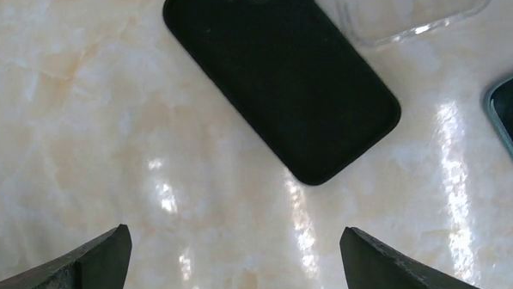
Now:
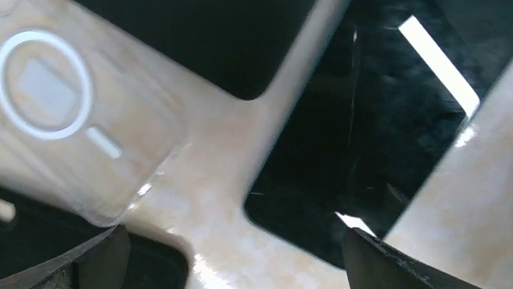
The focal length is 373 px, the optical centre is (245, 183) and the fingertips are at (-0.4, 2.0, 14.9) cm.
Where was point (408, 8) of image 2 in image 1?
out of view
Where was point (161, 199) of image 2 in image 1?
[417, 50]
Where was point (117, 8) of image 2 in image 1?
out of view
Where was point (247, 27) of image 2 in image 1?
out of view
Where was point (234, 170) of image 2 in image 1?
[500, 58]
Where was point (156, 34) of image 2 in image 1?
out of view
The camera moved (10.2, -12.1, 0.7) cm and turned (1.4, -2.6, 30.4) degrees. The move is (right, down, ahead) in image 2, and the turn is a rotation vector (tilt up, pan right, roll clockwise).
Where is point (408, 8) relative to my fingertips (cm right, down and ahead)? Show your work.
Match in image 1: out of view, so can't triangulate
Estimated depth: about 15.0 cm
Right of the camera: about 6.7 cm
Down from the camera: about -7.1 cm
Offset = (right, down, depth) - fingertips = (6.7, -7.1, 15.0) - (-0.4, 2.0, 14.9) = (7.1, -9.1, 0.1) cm
Is that point where the fingertips would close? no
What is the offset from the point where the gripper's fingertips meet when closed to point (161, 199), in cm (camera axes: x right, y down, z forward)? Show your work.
Match in image 1: (417, 50)
Lens distortion: small
Without the rotation = (417, 50) rotated by (-1.4, 2.6, -30.4) degrees = (345, -16)
Disparity in y = -16 - 199 = -215 px
Pixels from centre = -16 - 183 = -199 px
Depth = (focal length * move down - pixels from centre * move ahead) / disparity = (373 * (-12.1) - (-199) * 0.7) / (-215) = (-4513.3 - (-139.3)) / (-215) = -4374 / (-215) = 20.3 cm
Right of the camera = (x - centre x) * depth / focal length = (161 - 245) * 20.3 / 373 = -4.6 cm
Down from the camera = (y - centre y) * depth / focal length = (199 - 183) * 20.3 / 373 = 0.9 cm
Offset = (right, down, depth) - fingertips = (-4.6, 0.9, 20.3) - (-0.4, 2.0, 14.9) = (-4.2, -1.1, 5.4) cm
Is that point where the fingertips would close? no
